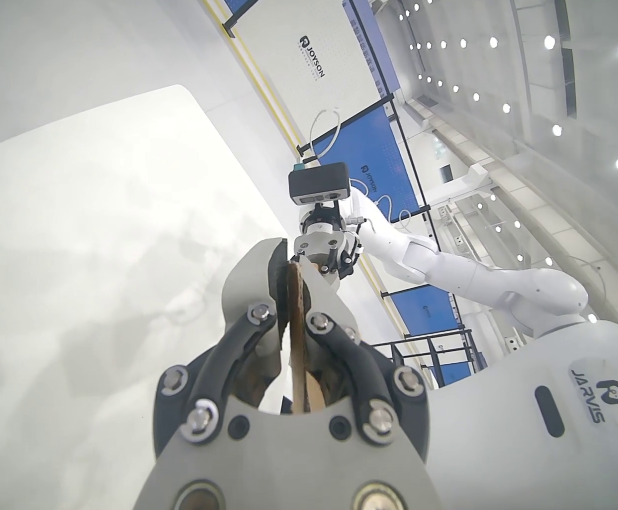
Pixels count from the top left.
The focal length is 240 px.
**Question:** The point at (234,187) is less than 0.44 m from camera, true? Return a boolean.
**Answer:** False

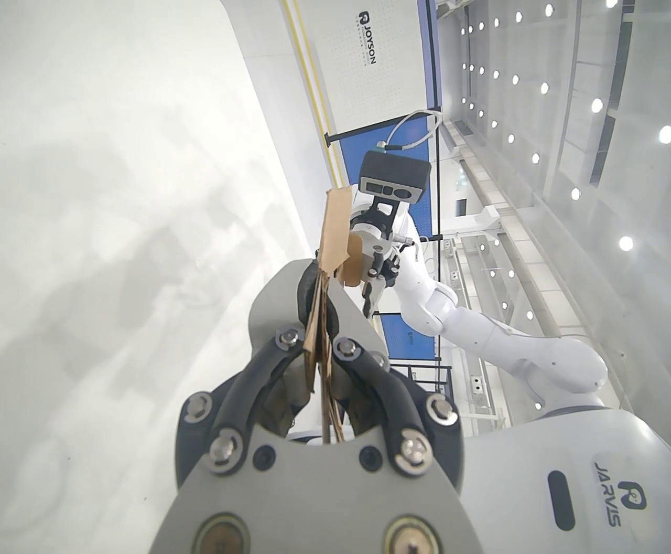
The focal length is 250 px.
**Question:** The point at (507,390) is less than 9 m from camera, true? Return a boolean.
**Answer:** True

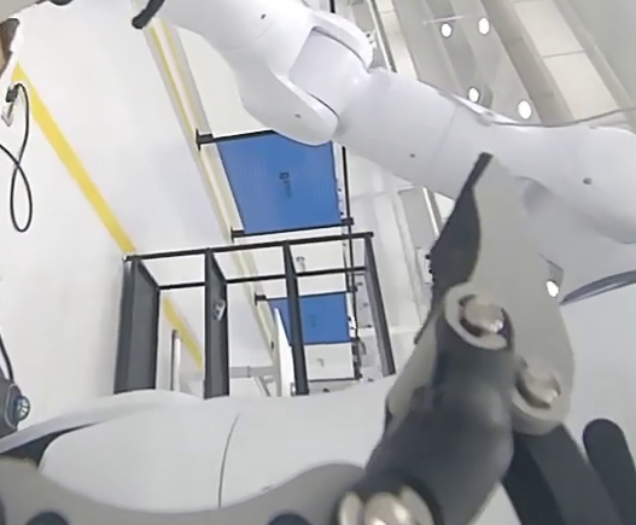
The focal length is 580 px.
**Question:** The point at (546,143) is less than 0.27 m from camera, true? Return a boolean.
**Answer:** False

